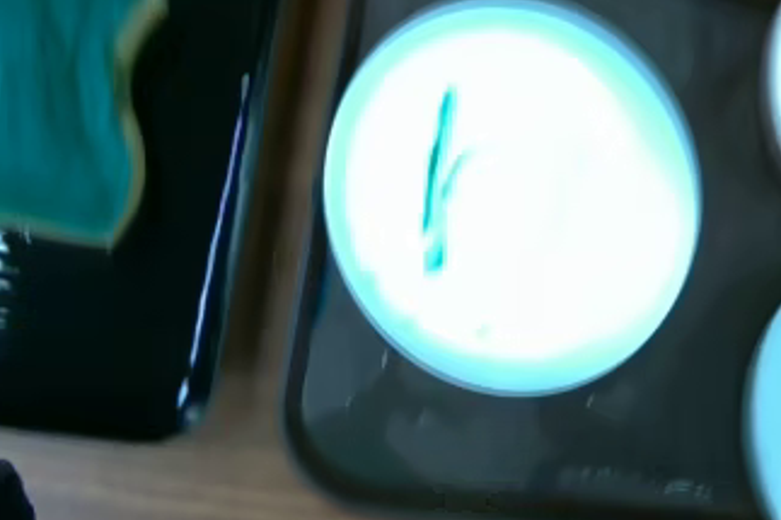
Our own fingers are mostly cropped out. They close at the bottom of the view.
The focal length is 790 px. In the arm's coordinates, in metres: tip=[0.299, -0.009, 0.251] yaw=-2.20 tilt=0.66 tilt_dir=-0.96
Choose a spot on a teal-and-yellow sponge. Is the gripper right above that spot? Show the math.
Teal-and-yellow sponge: pixel (56, 88)
Going straight down, the gripper lands at: (276, 392)
Error right in the image ≈ -0.093 m
Error up in the image ≈ 0.121 m
Image right, in the arm's axes = (cos(yaw), sin(yaw)) = (cos(-2.20), sin(-2.20)) = (-0.589, -0.808)
Image up, in the arm's axes = (-sin(yaw), cos(yaw)) = (0.808, -0.589)
Move = error right × image right + error up × image up = -0.093 × (-0.589, -0.808) + 0.121 × (0.808, -0.589) = (0.153, 0.004) m
Target = tip + move = (0.299, -0.009) + (0.153, 0.004) = (0.452, -0.005) m
Length of the move = √(0.153² + 0.004²) = 0.153 m
Lined up (within 0.02 m)? 0.153 ≥ 0.02, so no
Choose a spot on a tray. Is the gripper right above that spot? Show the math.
Tray: pixel (373, 453)
Going straight down, the gripper lands at: (276, 392)
Error right in the image ≈ 0.045 m
Error up in the image ≈ -0.028 m
Image right, in the arm's axes = (cos(yaw), sin(yaw)) = (cos(-2.20), sin(-2.20)) = (-0.589, -0.808)
Image up, in the arm's axes = (-sin(yaw), cos(yaw)) = (0.808, -0.589)
Move = error right × image right + error up × image up = 0.045 × (-0.589, -0.808) + (-0.028) × (0.808, -0.589) = (-0.049, -0.020) m
Target = tip + move = (0.299, -0.009) + (-0.049, -0.020) = (0.250, -0.029) m
Length of the move = √((-0.049)² + (-0.020)²) = 0.053 m
Lined up (within 0.02 m)? 0.053 ≥ 0.02, so no
